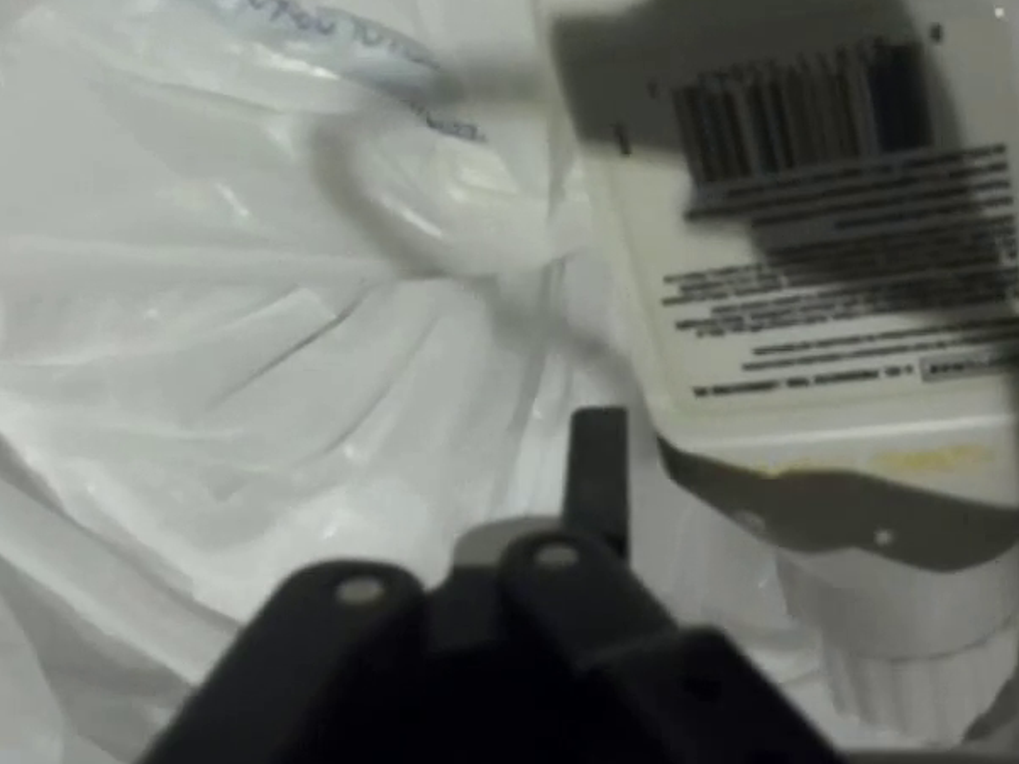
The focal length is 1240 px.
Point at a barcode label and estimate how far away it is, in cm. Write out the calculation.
Position in the image: (786, 114)
Edge pixels: (679, 133), (924, 92)
Size in pixels = √((924 - 679)² + (133 - 92)²) = 248 px
Actual size ≈ 2.5 cm
Depth = focal length × actual size / size in pixels = 1240 × 2.5 / 248 = 12.5 cm
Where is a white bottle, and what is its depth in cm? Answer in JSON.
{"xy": [815, 51], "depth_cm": 12.4}
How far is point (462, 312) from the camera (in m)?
0.191
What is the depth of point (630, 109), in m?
0.131
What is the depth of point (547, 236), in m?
0.181
